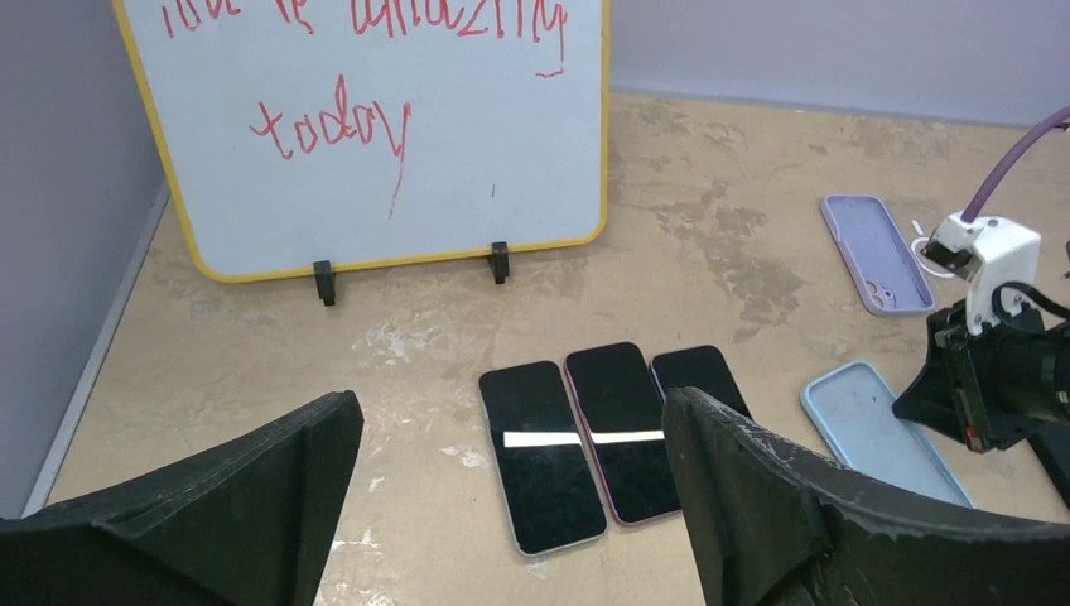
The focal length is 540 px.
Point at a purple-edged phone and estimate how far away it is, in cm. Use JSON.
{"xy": [618, 403], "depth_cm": 44.8}
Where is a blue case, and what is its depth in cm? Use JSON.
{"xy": [882, 447], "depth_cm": 46.6}
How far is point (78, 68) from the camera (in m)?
0.43
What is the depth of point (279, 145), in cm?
41.1
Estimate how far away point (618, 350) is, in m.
0.47
